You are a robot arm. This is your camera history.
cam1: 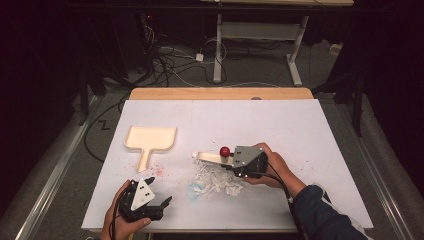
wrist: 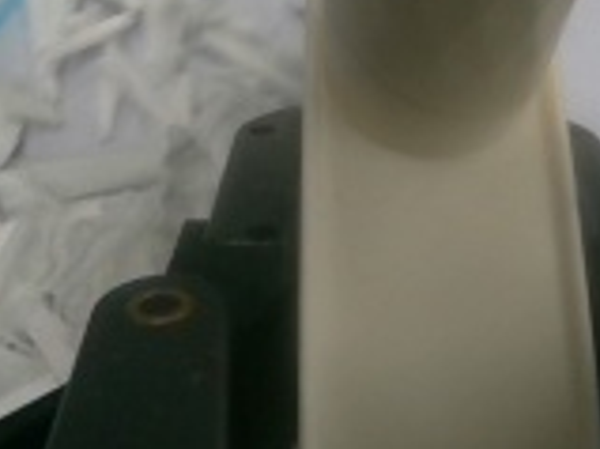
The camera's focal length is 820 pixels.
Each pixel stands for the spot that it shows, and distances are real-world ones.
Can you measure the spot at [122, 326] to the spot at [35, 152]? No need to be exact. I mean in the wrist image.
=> 11 centimeters
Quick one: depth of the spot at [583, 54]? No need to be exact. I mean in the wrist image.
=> 24 centimeters
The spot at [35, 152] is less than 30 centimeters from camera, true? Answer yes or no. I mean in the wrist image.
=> yes
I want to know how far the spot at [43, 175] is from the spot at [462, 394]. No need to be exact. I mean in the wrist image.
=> 12 centimeters
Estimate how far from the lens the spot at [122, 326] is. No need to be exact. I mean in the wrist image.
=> 7 centimeters
